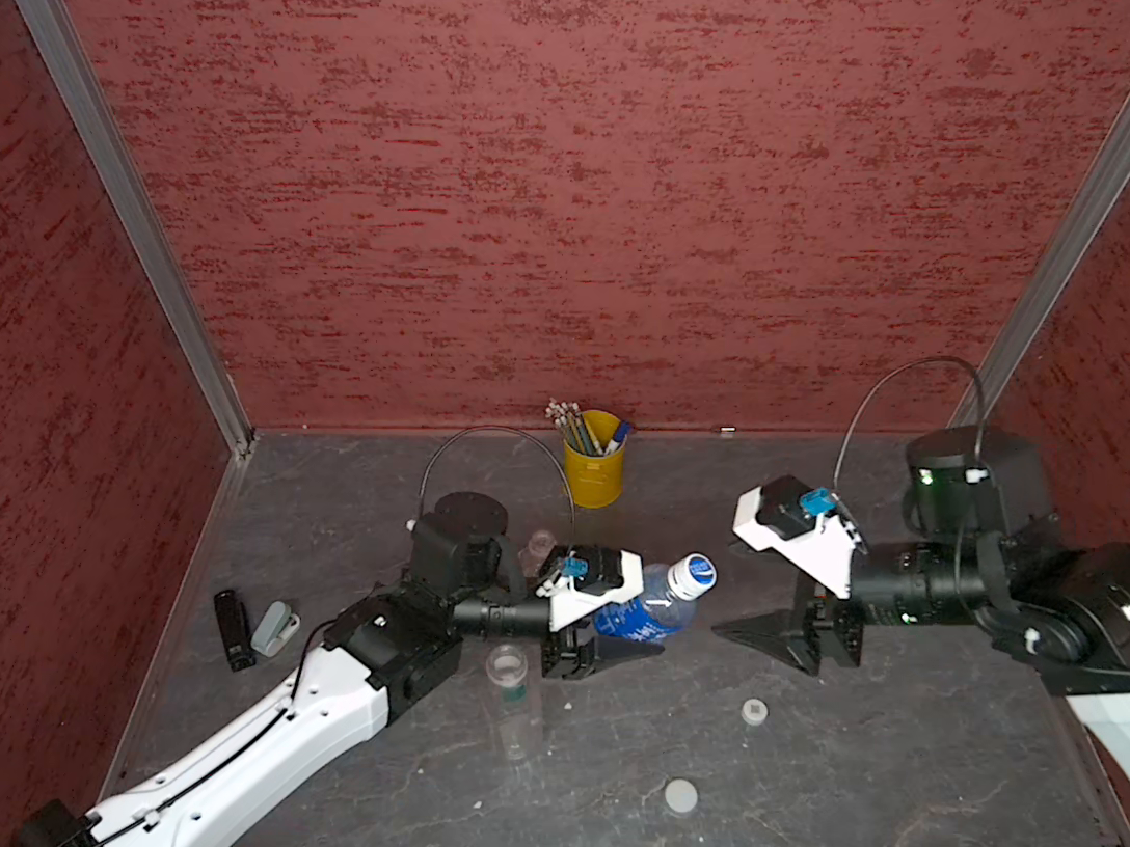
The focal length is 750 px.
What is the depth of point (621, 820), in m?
0.853
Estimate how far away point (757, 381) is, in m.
1.191
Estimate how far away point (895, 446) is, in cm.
122.5
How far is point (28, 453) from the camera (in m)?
0.786
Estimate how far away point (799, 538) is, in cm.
48.3
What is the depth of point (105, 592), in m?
0.913
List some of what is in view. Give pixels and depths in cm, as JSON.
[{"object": "pencils bundle in cup", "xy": [571, 421], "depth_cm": 101.6}, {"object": "flat white bottle cap", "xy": [681, 795], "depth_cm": 86.7}, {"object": "black stapler", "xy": [234, 623], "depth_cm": 97.1}, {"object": "grey small stapler", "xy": [279, 626], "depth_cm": 97.0}]
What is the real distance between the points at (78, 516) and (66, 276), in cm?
27.2
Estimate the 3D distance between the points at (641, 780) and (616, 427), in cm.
48.2
